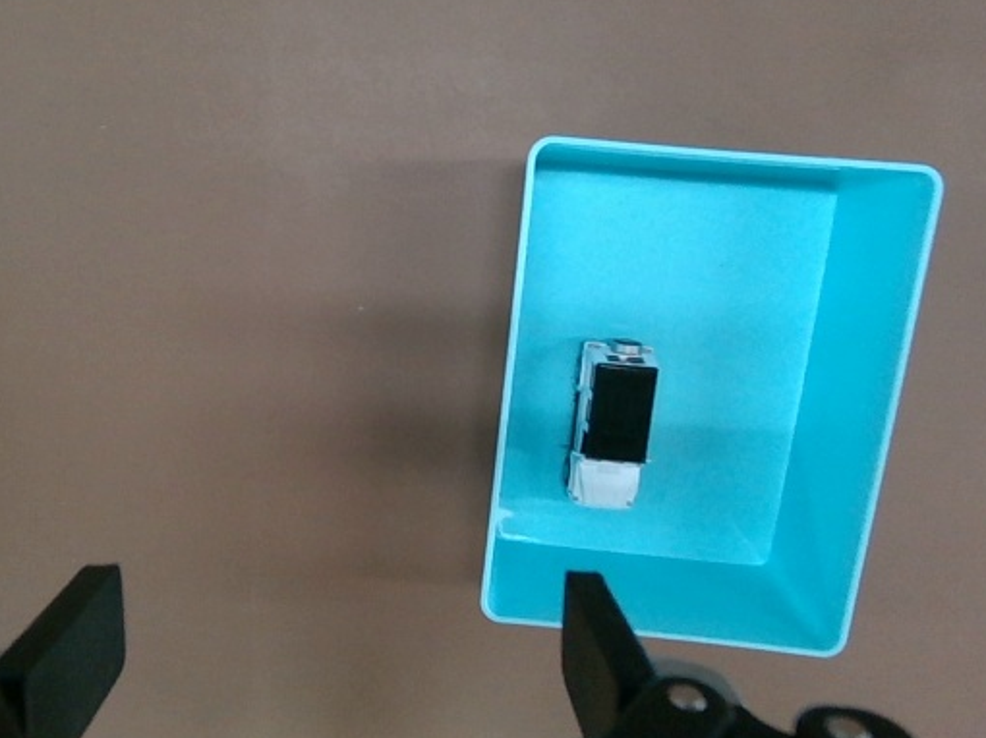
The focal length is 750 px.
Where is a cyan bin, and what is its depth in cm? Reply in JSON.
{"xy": [770, 271], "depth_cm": 54.5}
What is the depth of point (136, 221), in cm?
57.6
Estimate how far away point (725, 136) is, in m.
0.53
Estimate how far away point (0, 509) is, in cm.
62.8
